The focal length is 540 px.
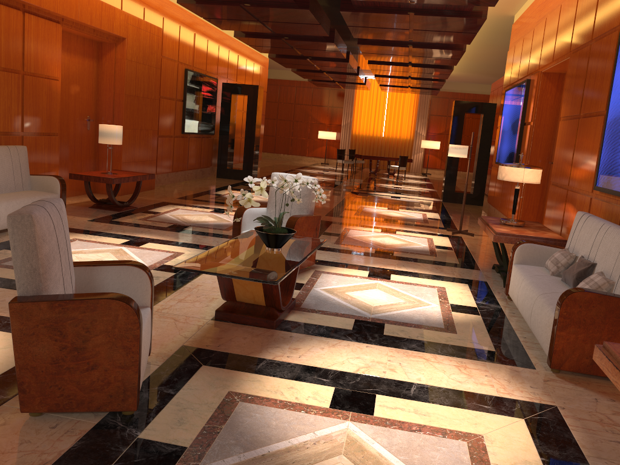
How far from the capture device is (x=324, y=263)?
6005 mm

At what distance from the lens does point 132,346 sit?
2.51 metres

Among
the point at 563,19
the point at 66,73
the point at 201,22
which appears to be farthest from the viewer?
the point at 201,22

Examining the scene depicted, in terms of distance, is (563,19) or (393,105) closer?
(563,19)

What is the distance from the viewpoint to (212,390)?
2.92 metres

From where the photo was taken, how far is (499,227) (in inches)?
226

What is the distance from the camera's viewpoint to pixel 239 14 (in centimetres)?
909

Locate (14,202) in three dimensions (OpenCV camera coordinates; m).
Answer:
(-3.36, -0.10, 6.09)

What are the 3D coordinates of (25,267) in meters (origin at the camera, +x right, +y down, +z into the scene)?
(-1.30, 0.26, 2.45)

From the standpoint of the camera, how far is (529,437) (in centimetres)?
273

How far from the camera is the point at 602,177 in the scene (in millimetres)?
4915

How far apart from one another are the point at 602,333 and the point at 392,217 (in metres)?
6.63

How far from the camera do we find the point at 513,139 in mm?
9212

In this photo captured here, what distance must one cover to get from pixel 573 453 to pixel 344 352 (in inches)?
57.2

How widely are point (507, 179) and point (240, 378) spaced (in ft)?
12.9

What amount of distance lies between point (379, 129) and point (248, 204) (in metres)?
21.2

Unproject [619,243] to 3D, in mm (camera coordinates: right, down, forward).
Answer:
(2202, 228, 3814)

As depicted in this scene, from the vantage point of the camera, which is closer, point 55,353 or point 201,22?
point 55,353

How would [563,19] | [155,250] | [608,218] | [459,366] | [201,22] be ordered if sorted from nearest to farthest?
[459,366] → [608,218] → [155,250] → [563,19] → [201,22]

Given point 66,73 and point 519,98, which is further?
point 519,98

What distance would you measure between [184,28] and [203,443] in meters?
10.8

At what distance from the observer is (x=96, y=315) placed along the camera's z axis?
2.46m

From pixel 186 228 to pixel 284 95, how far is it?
19.0 m
